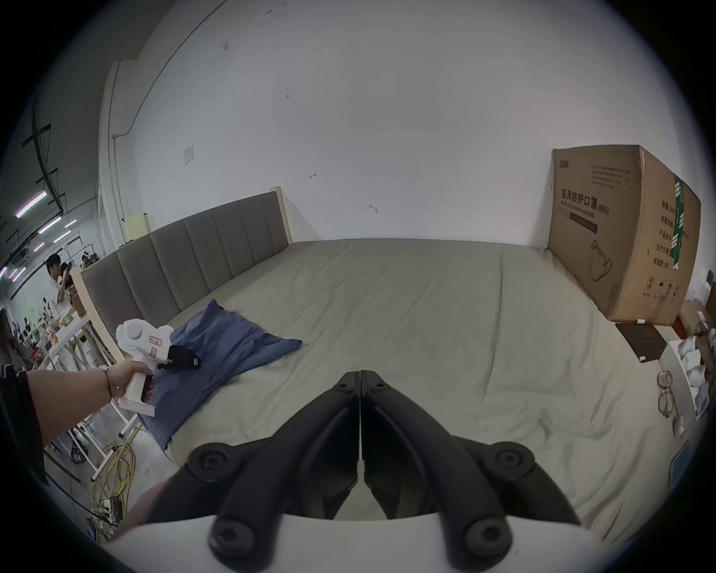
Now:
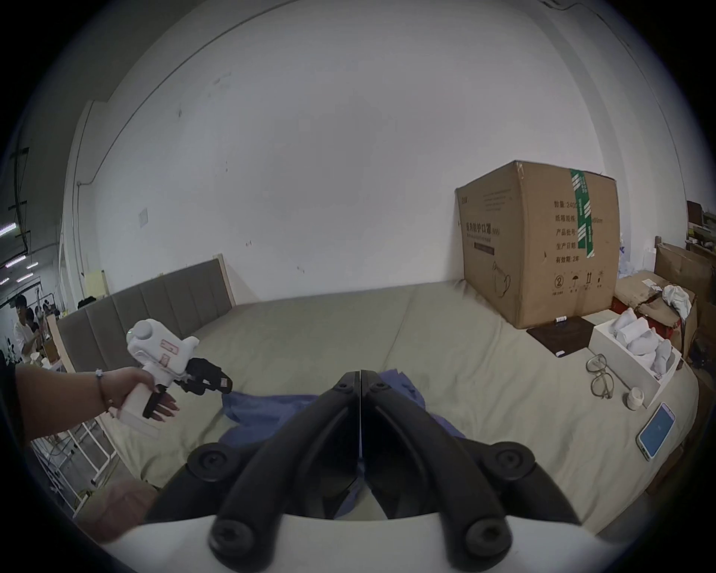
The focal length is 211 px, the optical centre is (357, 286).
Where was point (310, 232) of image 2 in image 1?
[388, 167]
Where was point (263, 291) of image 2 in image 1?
[326, 229]
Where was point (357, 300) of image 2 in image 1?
[439, 250]
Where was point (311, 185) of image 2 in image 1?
[393, 115]
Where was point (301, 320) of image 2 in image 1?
[379, 265]
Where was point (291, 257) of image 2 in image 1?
[363, 194]
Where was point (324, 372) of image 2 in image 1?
[426, 335]
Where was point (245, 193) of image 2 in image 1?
[310, 120]
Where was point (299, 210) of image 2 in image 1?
[377, 142]
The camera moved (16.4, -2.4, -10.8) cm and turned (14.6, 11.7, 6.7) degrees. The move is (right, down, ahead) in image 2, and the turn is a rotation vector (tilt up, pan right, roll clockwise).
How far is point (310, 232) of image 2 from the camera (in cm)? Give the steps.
In image 1: (388, 167)
Lens distortion: too large to triangulate
Depth by eye ~ 116.2 cm
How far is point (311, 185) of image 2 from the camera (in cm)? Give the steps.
In image 1: (393, 115)
Lens distortion: too large to triangulate
Depth by eye ~ 108.4 cm
